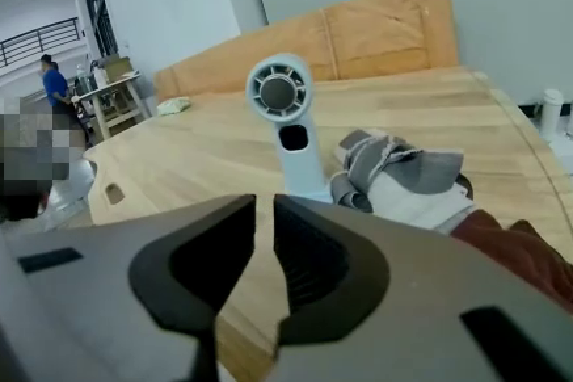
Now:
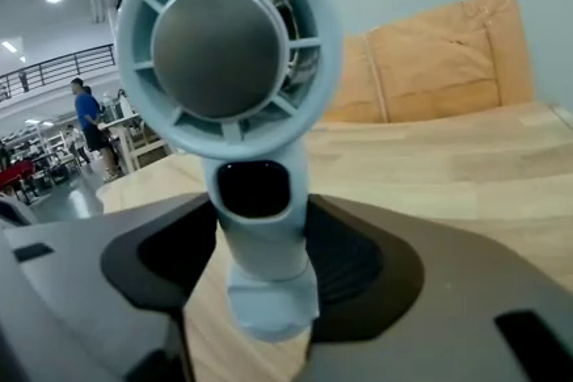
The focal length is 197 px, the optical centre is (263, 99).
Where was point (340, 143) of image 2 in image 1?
hidden
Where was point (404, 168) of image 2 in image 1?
[344, 105]
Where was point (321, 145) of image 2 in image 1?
hidden
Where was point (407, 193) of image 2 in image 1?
[343, 117]
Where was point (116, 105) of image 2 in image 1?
[89, 77]
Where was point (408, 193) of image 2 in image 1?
[344, 117]
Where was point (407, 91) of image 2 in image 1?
[354, 56]
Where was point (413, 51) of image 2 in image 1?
[360, 25]
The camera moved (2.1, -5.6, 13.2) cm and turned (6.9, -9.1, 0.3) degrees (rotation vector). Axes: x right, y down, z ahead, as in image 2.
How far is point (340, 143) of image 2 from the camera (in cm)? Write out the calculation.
Match in image 1: hidden, so can't triangulate
Estimated depth ≈ 50.8 cm
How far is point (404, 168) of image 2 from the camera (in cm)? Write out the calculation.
Match in image 1: (344, 105)
Lens distortion: too large to triangulate
Estimated depth ≈ 30.3 cm
